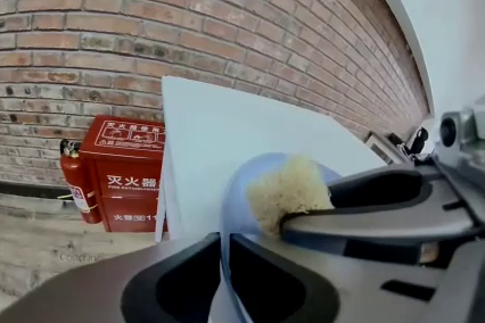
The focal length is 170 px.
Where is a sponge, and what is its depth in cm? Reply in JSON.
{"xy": [293, 189], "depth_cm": 9.7}
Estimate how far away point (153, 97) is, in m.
0.59
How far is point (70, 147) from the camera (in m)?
0.51
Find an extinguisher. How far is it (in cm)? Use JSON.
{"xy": [72, 165], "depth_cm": 52.4}
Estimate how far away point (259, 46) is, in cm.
57.8
